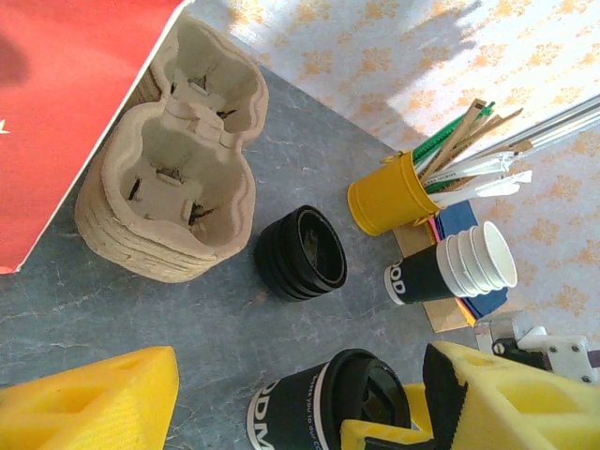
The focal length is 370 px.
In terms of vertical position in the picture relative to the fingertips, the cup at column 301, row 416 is further down.
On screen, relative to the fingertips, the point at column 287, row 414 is lower.
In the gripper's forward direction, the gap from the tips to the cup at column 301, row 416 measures 10 centimetres.
